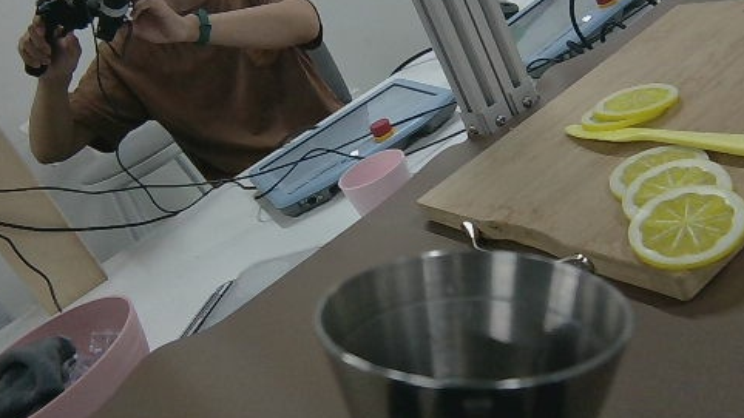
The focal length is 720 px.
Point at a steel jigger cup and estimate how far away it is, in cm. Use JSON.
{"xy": [482, 412], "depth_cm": 15.2}
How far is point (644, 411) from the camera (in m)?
0.305
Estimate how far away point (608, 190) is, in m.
0.435
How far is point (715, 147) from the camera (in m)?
0.410
